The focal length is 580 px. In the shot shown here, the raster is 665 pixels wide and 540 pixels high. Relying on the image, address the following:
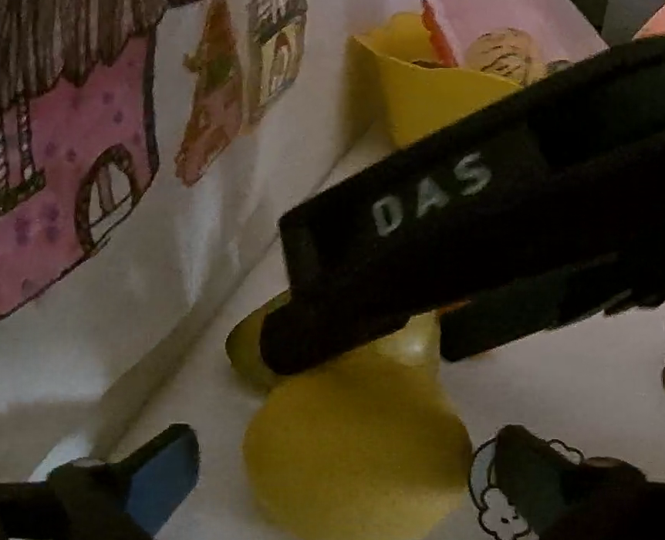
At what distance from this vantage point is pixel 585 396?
22.7cm

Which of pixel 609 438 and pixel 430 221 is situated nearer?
pixel 430 221

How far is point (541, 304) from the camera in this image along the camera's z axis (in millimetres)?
175

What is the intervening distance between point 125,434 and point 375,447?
0.10 metres

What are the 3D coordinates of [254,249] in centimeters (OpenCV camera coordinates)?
(-3.9, -1.0, 28.9)

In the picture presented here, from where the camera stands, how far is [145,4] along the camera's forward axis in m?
0.12

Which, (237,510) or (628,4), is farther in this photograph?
(628,4)

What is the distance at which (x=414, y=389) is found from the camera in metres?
0.14

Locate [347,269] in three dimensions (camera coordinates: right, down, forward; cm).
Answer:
(0.3, 0.0, 10.0)

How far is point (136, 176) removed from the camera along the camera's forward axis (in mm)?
145

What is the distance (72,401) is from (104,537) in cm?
7.3

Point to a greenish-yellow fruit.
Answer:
(406,340)

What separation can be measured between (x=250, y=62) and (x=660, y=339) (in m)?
0.24

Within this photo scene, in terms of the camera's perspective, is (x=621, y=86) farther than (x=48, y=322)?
No

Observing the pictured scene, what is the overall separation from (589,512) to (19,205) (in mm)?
122

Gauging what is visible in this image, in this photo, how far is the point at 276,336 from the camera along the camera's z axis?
5.67 inches

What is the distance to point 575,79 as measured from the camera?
0.07 m

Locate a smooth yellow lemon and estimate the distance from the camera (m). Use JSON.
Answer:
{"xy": [356, 470], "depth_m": 0.127}

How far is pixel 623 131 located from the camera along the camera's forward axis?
0.240 feet
